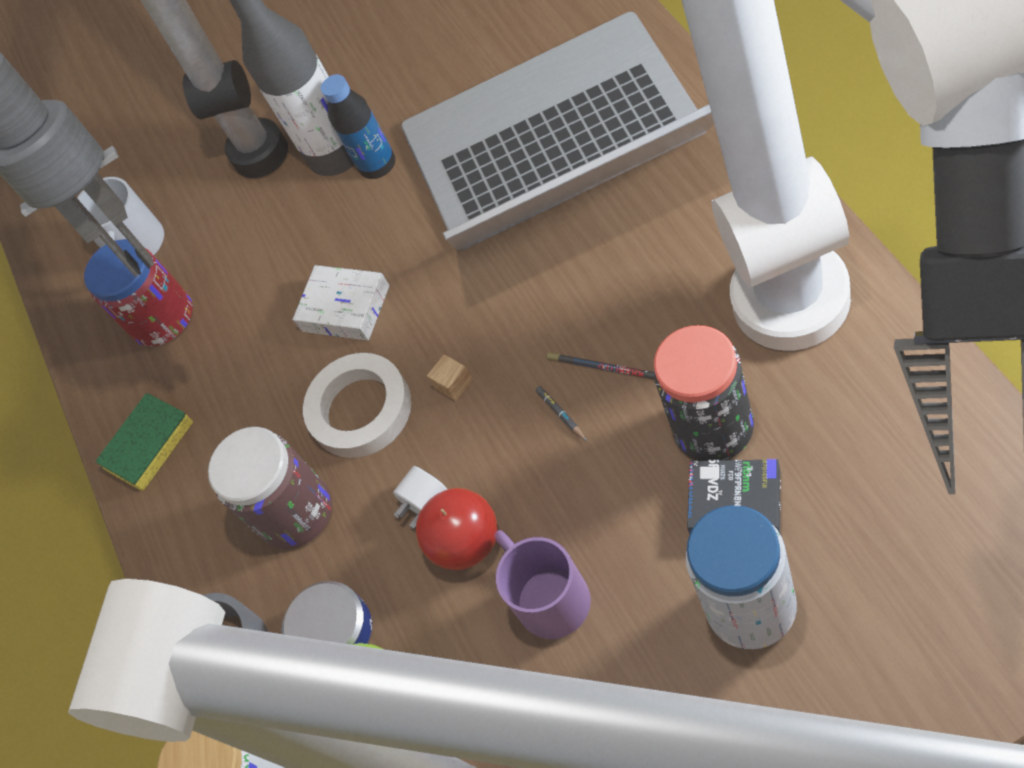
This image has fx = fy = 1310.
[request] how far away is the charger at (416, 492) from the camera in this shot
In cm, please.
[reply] 132 cm.
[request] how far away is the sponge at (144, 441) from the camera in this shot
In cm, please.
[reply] 146 cm.
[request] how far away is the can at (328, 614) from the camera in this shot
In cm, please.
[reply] 128 cm.
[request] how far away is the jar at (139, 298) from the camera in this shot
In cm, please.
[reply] 147 cm.
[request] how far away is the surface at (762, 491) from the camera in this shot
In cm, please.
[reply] 124 cm.
